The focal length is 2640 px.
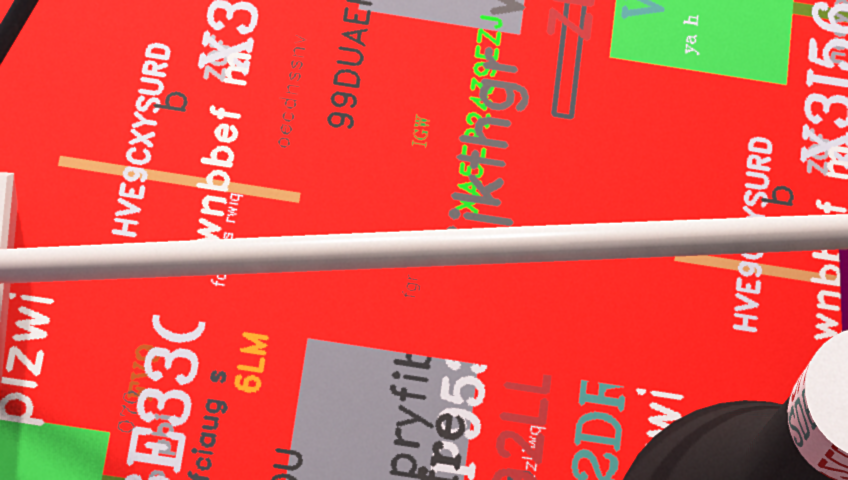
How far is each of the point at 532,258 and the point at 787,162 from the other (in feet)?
0.97

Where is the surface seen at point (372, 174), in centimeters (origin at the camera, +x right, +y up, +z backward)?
(-1.7, 2.2, -89.6)

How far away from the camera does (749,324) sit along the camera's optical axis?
2.913 ft

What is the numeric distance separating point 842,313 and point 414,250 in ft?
0.96

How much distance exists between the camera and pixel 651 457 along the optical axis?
2.168ft

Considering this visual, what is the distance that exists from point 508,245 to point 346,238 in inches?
1.55

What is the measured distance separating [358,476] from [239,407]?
4.5cm

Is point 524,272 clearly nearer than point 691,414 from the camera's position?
No

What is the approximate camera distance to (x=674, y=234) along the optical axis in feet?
2.10

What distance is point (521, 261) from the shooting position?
637 millimetres

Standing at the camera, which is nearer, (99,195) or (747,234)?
(747,234)

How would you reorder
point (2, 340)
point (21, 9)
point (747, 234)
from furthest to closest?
point (2, 340), point (21, 9), point (747, 234)

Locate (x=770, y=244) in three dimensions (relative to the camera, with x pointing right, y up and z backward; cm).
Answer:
(8.5, -0.1, -65.1)

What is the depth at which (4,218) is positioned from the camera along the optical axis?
84.7 centimetres

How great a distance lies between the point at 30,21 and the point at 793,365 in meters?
0.28

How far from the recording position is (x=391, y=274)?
88.3 cm

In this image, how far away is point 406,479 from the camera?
0.86 m

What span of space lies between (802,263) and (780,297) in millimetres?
15

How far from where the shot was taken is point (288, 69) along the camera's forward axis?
90.8 centimetres

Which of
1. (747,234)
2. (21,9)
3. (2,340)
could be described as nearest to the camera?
(747,234)

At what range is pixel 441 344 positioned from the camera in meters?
0.88

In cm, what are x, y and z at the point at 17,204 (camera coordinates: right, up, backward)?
(-13.5, 1.2, -87.7)
